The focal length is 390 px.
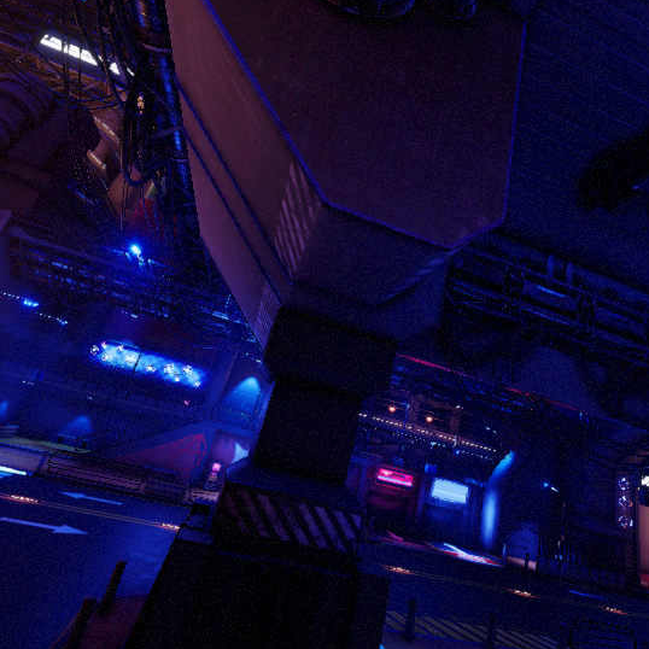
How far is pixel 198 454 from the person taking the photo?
96.7 feet

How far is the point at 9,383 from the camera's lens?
1193 inches

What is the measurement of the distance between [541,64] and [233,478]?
10.3m

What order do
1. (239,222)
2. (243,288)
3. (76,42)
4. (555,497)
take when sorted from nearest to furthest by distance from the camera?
(239,222) < (243,288) < (555,497) < (76,42)

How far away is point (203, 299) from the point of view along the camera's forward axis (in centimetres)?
2720

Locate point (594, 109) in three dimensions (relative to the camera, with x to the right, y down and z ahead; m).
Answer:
(5.83, -4.66, 7.87)

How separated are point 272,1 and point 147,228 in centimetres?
4635

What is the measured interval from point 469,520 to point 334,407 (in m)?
30.7

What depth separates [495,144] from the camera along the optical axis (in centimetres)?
550

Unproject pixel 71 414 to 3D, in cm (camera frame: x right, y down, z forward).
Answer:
(-2110, 750, 3404)

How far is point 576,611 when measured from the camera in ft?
65.6

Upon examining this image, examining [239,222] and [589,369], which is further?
[589,369]

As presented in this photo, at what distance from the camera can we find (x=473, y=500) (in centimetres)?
3328

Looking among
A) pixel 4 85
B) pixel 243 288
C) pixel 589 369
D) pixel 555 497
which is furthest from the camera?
pixel 555 497

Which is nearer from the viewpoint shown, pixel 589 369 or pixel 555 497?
pixel 589 369

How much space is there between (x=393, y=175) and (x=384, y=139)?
1.80ft

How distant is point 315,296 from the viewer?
25.4 feet

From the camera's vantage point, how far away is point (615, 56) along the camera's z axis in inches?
269

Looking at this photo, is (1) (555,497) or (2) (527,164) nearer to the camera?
(2) (527,164)

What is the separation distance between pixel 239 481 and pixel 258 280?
460 centimetres

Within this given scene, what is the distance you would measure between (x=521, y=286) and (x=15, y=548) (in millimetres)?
16884

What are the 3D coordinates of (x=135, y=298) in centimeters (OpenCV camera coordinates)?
(-1250, -177, 2653)

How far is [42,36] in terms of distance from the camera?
47.6 metres
